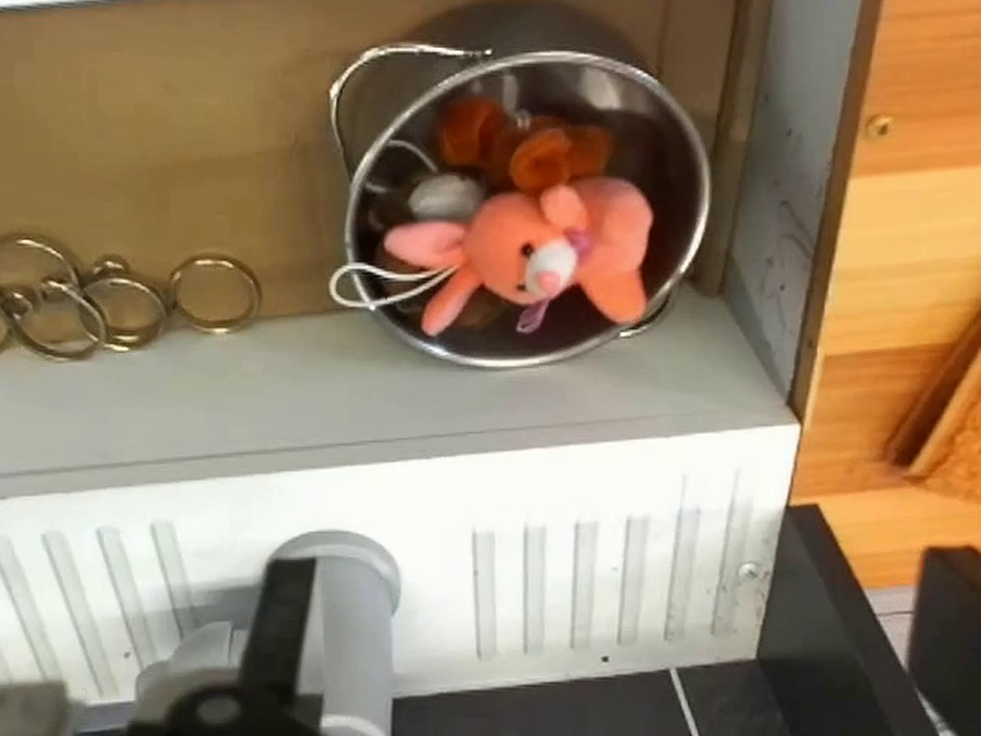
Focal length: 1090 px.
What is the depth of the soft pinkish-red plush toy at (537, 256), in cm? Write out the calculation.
Real size ≈ 7.4 cm
Edge pixels: (424, 267), (646, 247)
Apparent size = √((646 - 424)² + (267 - 247)²) = 223 px
Distance = focal length × real size / apparent size = 1090 × 7.4 / 223 = 36.2 cm
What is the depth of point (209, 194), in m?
0.392
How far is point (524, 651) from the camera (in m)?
0.420
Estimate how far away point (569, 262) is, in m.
0.351
